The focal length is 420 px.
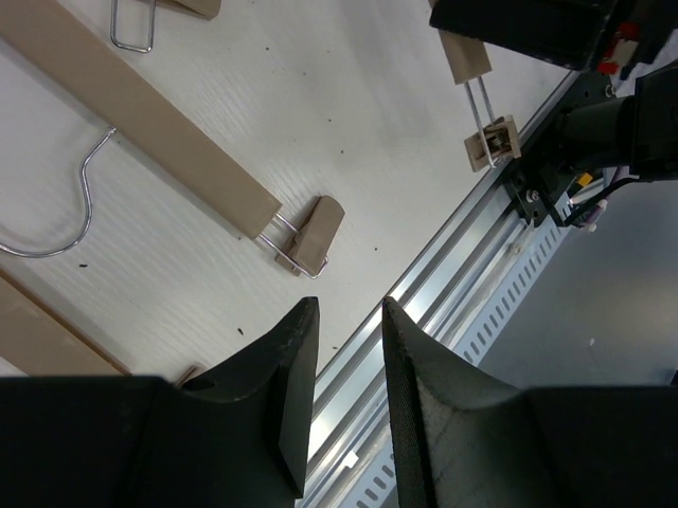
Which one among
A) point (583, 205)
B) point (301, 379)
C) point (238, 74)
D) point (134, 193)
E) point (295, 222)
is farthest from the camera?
point (583, 205)

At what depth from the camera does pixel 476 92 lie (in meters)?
0.355

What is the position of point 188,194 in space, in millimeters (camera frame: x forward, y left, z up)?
(237, 90, 35)

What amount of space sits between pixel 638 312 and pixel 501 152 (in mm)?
461

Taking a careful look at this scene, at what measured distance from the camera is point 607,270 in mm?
497

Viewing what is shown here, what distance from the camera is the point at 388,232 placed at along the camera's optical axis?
1.046 feet

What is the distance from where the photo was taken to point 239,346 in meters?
0.264

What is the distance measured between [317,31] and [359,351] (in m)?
0.227

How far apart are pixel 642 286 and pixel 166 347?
1.942 ft

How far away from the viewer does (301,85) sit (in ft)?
0.879

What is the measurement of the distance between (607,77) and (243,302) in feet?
1.489

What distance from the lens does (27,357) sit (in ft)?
0.638

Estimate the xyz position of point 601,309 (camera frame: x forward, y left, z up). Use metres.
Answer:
(0.497, -0.311, -0.067)

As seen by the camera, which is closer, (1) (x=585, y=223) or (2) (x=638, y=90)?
(2) (x=638, y=90)

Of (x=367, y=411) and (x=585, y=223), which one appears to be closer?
(x=367, y=411)

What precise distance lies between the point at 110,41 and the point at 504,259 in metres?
0.347

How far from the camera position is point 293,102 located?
26.6 cm

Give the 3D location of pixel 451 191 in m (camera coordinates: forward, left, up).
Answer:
(0.351, -0.091, 0.054)

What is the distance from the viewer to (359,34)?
0.942ft

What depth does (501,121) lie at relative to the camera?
237 mm

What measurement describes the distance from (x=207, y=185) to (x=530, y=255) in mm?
322

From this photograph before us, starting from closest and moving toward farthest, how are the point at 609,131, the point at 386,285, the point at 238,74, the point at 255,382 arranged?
the point at 255,382, the point at 238,74, the point at 386,285, the point at 609,131

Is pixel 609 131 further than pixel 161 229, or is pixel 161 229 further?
pixel 609 131
